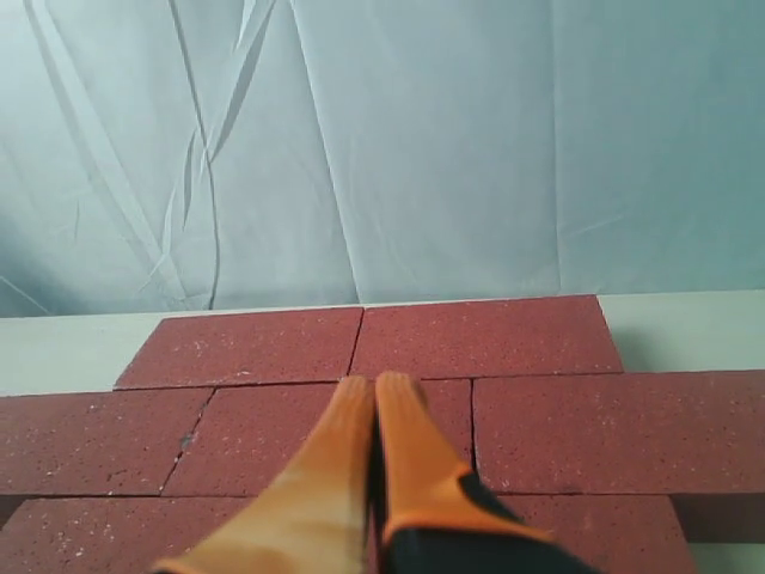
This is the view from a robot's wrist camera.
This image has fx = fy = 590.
- Euclidean distance to the bricks from fingertips: 44.8 centimeters.
